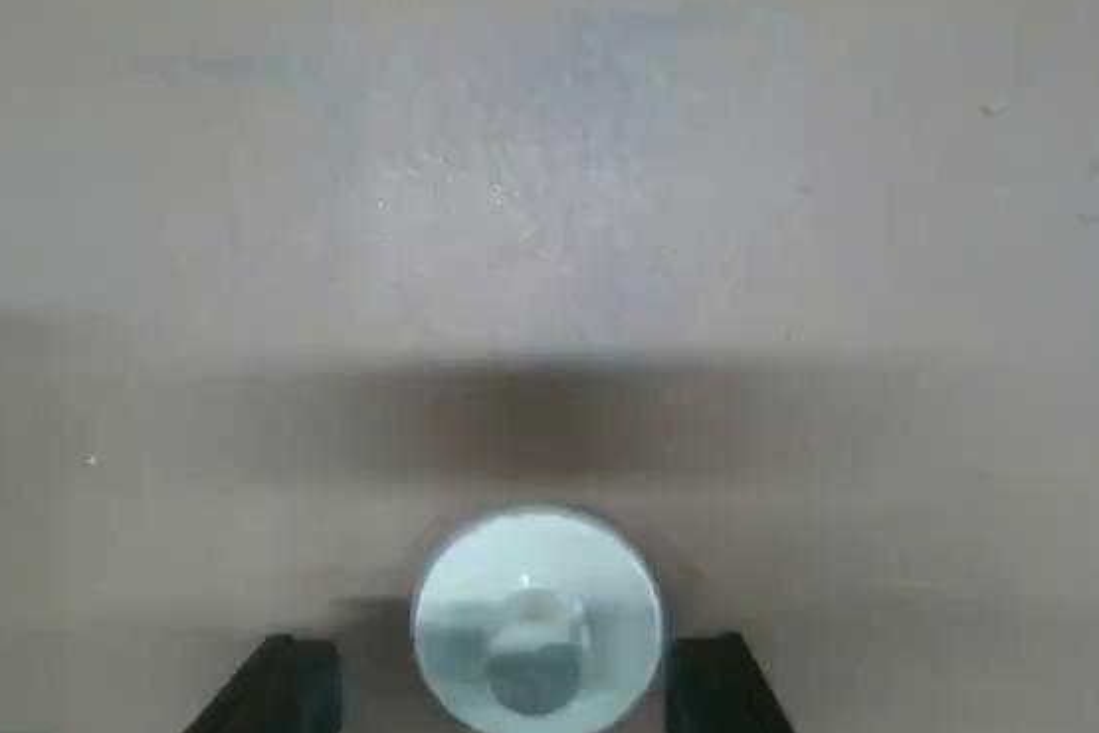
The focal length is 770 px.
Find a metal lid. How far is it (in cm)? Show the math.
Location: (535, 623)
Endpoints: (410, 628), (662, 628)
Apparent span = 662 - 410 = 252 px
True span ~ 6.0 cm
Distance from the camera = focal length * true span / apparent span = 770 * 6.0 / 252 = 18.3 cm
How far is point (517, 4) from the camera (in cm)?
17.5
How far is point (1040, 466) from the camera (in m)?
0.188
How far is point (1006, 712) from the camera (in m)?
0.196
